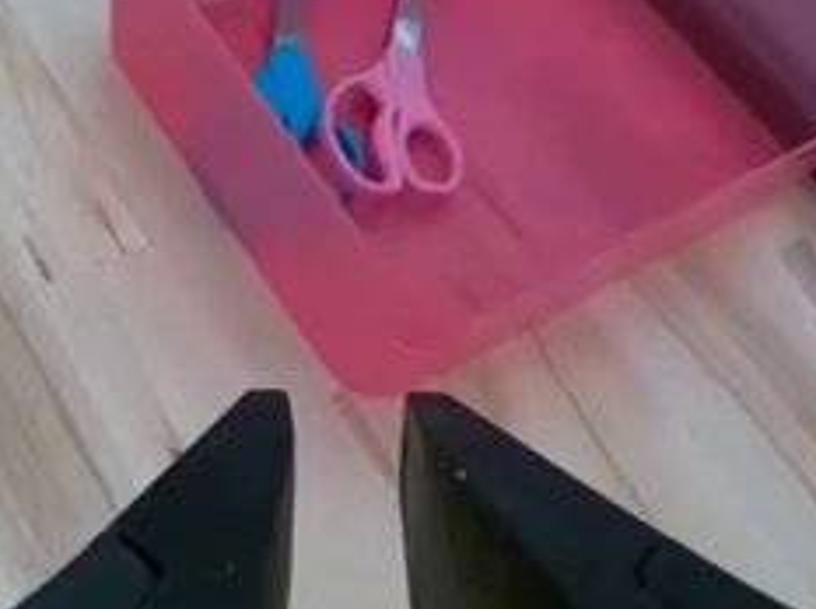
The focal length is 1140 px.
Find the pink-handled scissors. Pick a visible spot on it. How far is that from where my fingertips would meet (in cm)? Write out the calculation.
Where the fingertips would meet: at (352, 438), depth ≈ 10.9 cm
Pink-handled scissors: at (376, 103), depth ≈ 41.8 cm
Ahead = object depth - fingertip depth = 41.8 - 10.9 = 30.9 cm
Right of the fingertips ≈ 3.9 cm
Down from the fingertips ≈ -7.0 cm
Total distance = sqrt(ahead^2 + right^2 + down^2) = sqrt(30.9^2 + 3.9^2 + (-7.0)^2) = 31.9 cm
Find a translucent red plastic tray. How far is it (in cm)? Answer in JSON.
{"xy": [667, 64], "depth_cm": 48.4}
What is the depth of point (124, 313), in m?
0.358
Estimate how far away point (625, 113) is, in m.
0.461
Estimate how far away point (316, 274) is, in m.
0.342
